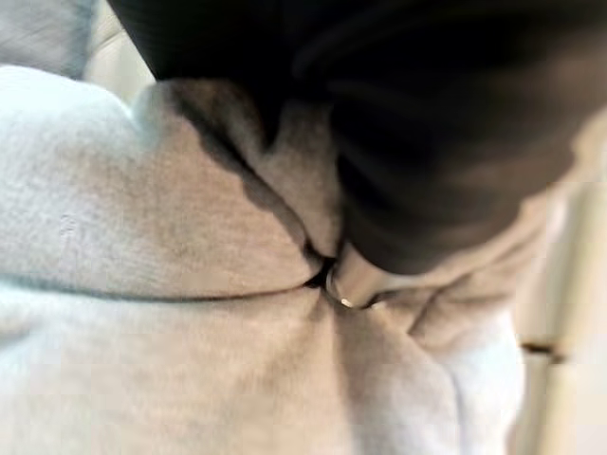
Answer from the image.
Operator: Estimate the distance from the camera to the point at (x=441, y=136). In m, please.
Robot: around 0.05 m
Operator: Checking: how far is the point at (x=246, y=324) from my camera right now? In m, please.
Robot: around 0.08 m
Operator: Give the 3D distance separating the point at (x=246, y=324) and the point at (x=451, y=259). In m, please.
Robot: around 0.06 m
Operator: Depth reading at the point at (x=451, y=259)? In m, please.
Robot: around 0.08 m
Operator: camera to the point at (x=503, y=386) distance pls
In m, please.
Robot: around 0.10 m
